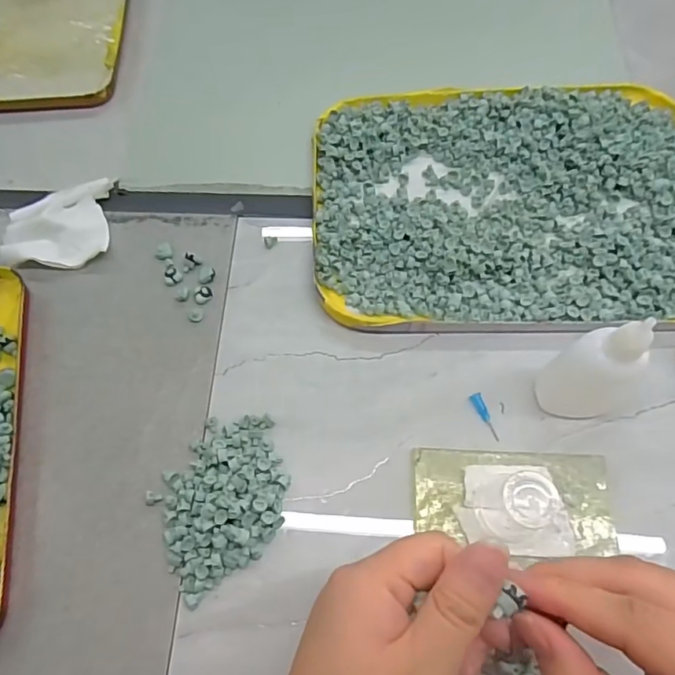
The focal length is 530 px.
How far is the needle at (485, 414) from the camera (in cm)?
31.4
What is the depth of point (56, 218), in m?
0.381
